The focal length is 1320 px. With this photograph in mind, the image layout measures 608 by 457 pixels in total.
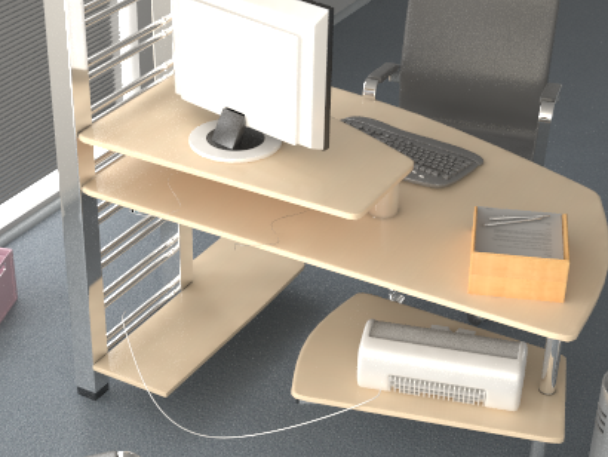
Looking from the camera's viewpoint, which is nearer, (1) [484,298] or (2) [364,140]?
(1) [484,298]

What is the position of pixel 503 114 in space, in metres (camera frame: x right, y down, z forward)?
(0.66, -0.38, 4.39)

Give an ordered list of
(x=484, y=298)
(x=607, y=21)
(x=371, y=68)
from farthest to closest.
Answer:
(x=607, y=21) > (x=371, y=68) > (x=484, y=298)

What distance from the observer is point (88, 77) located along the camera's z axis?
3.47 m

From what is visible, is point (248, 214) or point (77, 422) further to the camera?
point (77, 422)

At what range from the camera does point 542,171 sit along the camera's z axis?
3.70 metres

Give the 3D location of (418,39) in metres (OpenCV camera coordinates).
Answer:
(0.38, -0.62, 4.36)

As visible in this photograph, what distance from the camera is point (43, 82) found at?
15.8ft

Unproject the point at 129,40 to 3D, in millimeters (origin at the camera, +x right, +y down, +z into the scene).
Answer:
(-482, -518, 3645)

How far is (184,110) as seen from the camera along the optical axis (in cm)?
362

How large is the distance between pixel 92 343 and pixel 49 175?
4.58ft

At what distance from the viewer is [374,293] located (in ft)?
14.7

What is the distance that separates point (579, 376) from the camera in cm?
410

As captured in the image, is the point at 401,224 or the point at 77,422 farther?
the point at 77,422

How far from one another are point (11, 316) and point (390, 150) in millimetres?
1556

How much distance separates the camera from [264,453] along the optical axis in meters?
3.74

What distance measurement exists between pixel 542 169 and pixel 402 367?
2.33 ft

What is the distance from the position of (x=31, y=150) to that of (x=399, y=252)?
2.04m

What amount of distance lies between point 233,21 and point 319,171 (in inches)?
17.0

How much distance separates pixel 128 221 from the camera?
192 inches

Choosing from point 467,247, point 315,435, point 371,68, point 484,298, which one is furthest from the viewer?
point 371,68

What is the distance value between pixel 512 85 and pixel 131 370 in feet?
5.09

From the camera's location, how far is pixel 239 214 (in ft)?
11.3
